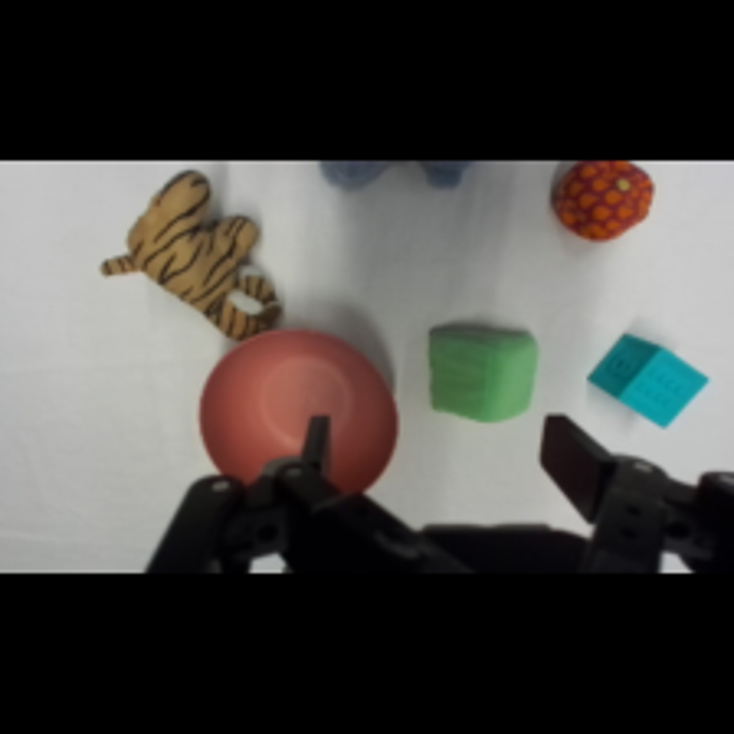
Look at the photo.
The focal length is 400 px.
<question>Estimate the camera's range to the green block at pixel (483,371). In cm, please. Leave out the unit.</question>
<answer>34.4</answer>
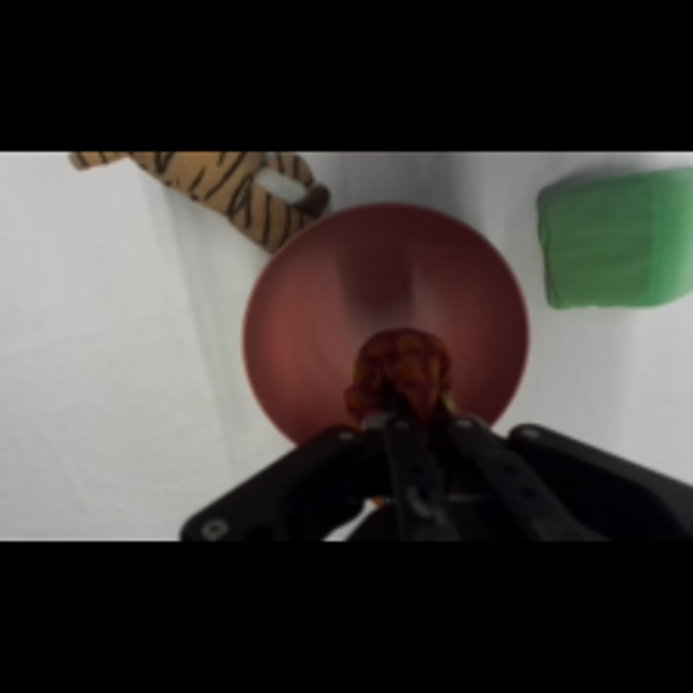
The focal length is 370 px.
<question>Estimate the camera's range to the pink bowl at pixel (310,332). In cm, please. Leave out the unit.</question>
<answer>27.9</answer>
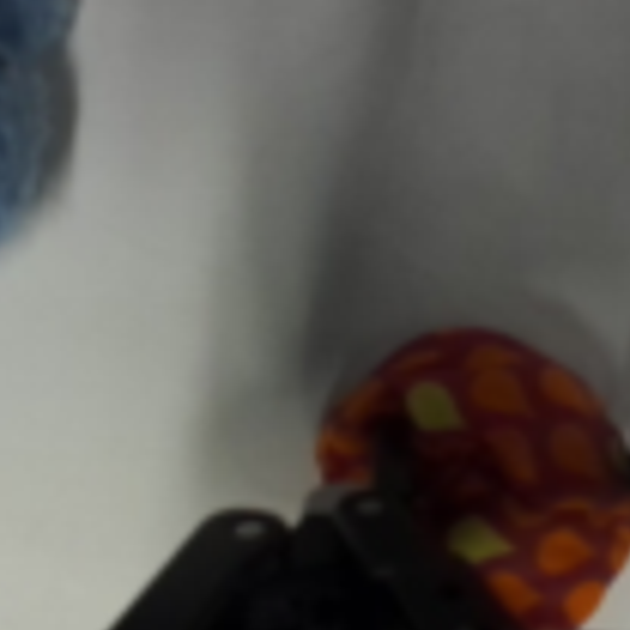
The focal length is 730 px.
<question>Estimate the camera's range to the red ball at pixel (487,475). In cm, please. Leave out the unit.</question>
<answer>12.4</answer>
